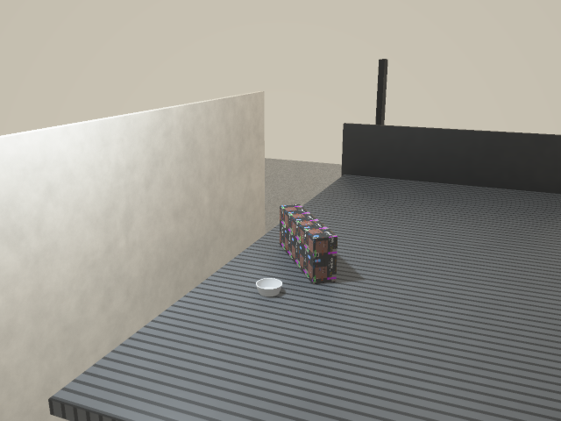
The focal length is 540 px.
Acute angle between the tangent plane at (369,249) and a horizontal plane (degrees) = 0
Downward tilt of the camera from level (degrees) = 17
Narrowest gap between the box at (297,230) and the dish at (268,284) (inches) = 2.9
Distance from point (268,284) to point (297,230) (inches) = 6.2
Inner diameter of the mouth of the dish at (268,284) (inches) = 2.0
